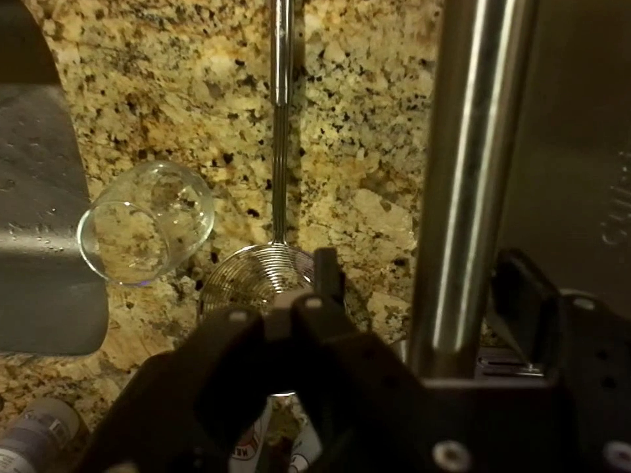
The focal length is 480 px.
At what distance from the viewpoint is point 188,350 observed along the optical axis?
0.345 feet

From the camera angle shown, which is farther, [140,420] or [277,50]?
[277,50]

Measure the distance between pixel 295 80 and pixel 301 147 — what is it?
5.5 cm

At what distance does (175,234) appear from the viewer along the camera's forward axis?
1.423 ft

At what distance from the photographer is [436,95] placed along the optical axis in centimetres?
10.9

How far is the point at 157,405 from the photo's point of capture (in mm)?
89

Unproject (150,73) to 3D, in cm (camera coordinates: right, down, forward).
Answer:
(-13.9, -13.8, 41.2)

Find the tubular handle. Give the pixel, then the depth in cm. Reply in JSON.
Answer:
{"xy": [478, 184], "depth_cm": 11.1}

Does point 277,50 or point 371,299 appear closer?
point 277,50

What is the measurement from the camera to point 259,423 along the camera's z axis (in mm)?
475

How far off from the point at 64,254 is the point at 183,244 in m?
0.442

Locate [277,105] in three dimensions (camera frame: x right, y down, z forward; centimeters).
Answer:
(-3.0, -10.4, 38.5)

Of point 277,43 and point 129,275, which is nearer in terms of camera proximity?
point 277,43

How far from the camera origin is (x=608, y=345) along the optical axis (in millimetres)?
97

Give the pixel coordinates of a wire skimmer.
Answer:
(280, 164)

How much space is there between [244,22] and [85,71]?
14.7 cm

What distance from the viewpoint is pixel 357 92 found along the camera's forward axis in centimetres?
39.3

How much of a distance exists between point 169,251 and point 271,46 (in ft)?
0.634

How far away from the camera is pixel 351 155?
0.414 meters

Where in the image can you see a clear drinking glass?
(146,223)
